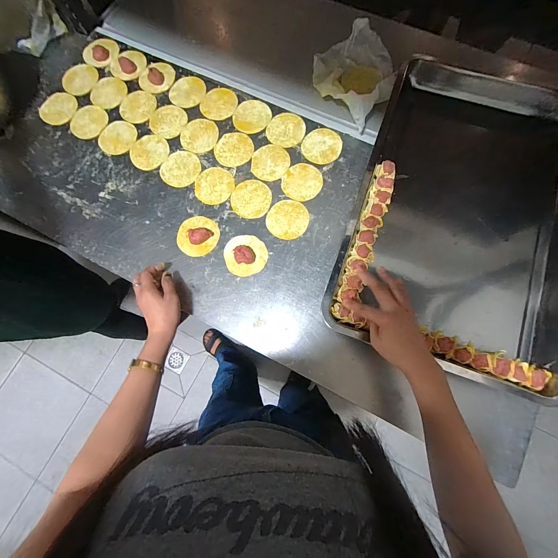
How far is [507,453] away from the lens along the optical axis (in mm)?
444

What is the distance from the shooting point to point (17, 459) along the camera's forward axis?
1.292 metres

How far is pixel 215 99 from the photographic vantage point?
0.614 meters

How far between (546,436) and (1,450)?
246.8 centimetres

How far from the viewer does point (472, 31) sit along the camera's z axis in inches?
26.30

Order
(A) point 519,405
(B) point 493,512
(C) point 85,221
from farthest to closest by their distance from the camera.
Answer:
(C) point 85,221 → (A) point 519,405 → (B) point 493,512

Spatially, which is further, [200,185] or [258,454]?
[200,185]

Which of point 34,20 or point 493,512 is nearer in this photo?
point 493,512

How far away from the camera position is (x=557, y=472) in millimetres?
1177

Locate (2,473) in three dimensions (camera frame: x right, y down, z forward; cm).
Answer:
(-128.7, 90.5, 128.5)

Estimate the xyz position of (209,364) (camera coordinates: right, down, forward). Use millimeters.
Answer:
(-327, 400, 1292)

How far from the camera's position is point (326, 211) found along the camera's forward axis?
55.0 cm

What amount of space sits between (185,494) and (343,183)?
543 mm

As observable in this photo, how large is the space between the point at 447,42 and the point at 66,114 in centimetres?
95.4

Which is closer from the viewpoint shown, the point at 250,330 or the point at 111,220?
the point at 250,330

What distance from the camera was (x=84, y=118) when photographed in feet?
2.005

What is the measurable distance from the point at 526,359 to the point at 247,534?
0.534 m

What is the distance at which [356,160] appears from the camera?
575 millimetres

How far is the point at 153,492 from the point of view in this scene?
188mm

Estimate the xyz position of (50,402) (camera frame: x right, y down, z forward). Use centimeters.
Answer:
(-110.2, 59.4, 133.3)

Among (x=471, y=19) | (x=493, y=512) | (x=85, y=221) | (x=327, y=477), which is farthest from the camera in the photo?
(x=471, y=19)

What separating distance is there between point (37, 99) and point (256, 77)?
501 millimetres

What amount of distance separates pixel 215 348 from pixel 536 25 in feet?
4.439
